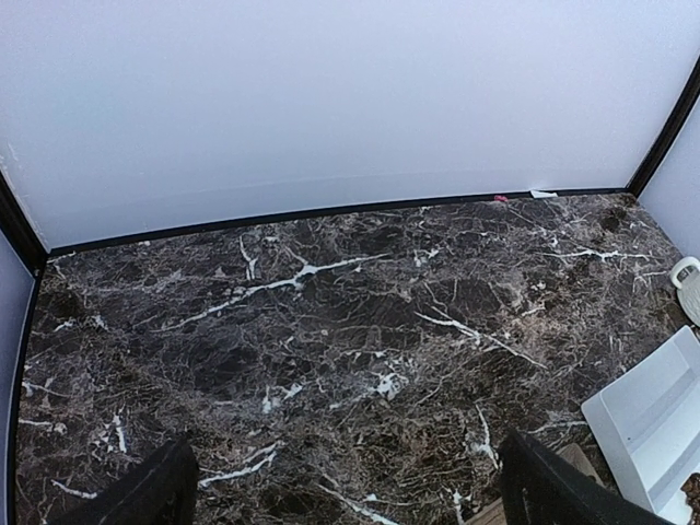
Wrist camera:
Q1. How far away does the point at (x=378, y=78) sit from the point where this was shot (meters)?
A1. 0.400

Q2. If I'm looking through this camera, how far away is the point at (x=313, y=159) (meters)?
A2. 0.467

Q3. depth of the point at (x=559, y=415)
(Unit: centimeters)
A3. 34.0

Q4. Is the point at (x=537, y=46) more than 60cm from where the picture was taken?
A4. no

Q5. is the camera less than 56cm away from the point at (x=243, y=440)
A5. yes

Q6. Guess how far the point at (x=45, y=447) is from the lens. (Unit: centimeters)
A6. 26.0

